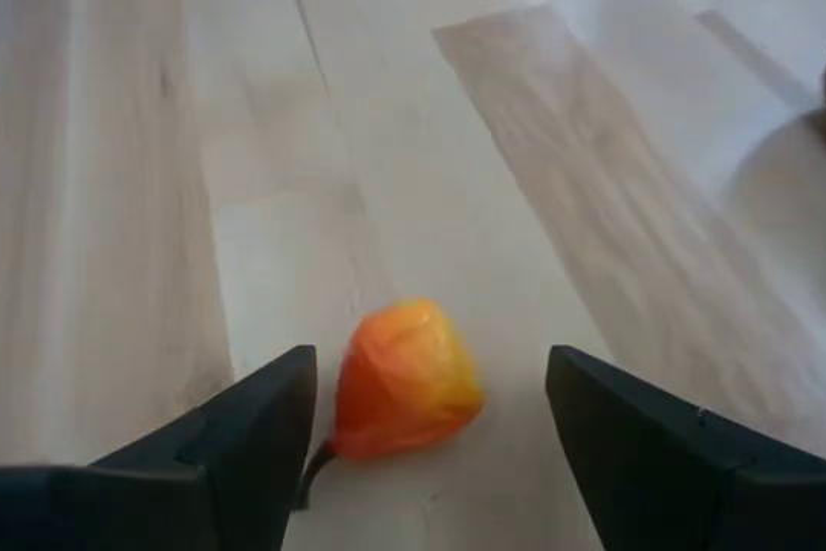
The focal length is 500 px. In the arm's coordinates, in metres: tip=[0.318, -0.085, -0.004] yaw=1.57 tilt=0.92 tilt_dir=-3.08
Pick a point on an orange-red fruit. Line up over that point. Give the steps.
Orange-red fruit: pixel (401, 380)
Going straight down, the gripper lands at: (442, 367)
Error right in the picture ≈ -0.008 m
Error up in the picture ≈ -0.009 m
Picture right, in the arm's axes = (cos(yaw), sin(yaw)) = (cos(1.57), sin(1.57)) = (0.001, 1.000)
Picture up, in the arm's axes = (-sin(yaw), cos(yaw)) = (-1.000, 0.001)
Move = error right × picture right + error up × picture up = -0.008 × (0.001, 1.000) + (-0.009) × (-1.000, 0.001) = (0.009, -0.008) m
Goal = tip + move = (0.318, -0.085) + (0.009, -0.008) = (0.327, -0.093) m
Distance to move = √(0.009² + (-0.008)²) = 0.012 m
Lined up before moving (within 0.02 m)? 0.012 < 0.02, so yes
